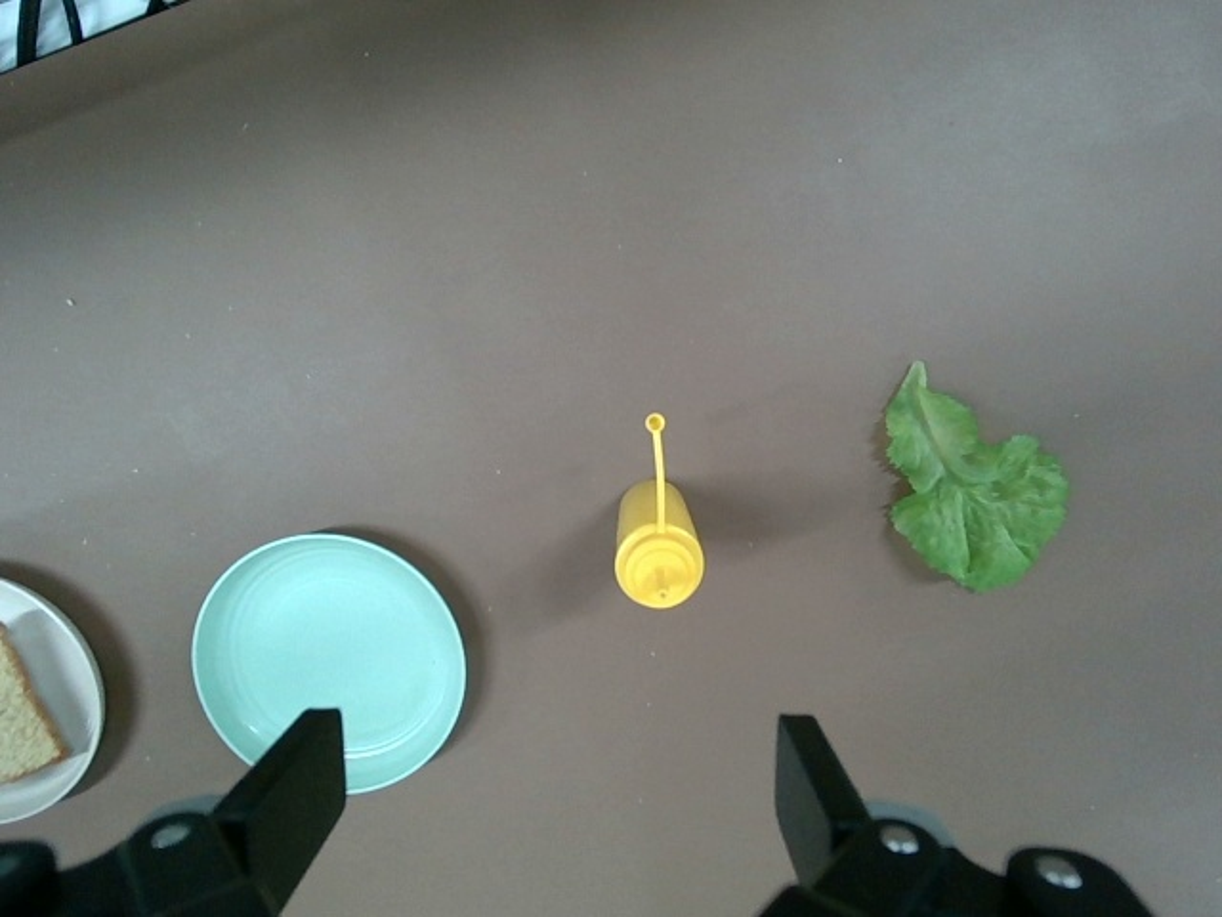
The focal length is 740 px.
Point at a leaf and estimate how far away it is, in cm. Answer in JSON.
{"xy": [974, 501], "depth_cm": 51.8}
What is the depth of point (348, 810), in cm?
57.5
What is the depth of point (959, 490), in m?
0.516
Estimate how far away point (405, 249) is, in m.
0.512
